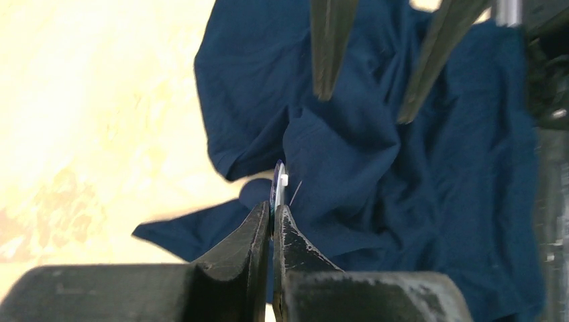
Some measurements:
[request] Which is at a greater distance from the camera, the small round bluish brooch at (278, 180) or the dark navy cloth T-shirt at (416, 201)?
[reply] the dark navy cloth T-shirt
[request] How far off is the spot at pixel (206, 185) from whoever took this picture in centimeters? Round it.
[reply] ~30 cm
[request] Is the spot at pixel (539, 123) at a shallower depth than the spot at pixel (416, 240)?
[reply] no
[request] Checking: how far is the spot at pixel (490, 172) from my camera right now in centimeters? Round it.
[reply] ~31 cm
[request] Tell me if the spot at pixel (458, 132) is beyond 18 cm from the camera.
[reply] yes
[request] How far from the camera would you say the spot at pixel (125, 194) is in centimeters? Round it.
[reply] ~29 cm
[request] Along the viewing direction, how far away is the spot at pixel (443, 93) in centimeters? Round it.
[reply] ~31 cm
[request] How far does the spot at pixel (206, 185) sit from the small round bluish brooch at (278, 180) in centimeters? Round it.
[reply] ~17 cm
